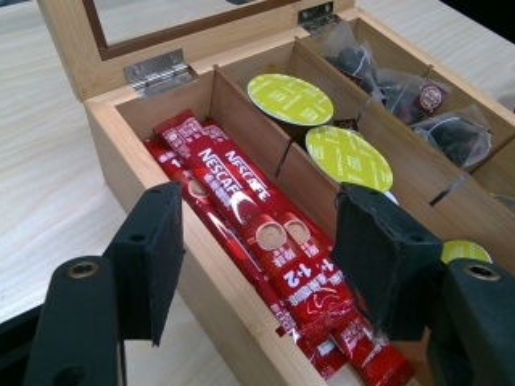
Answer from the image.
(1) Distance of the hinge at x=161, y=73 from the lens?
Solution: 204 millimetres
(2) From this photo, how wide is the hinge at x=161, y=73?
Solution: 19 millimetres
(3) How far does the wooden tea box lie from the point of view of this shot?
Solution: 233 millimetres
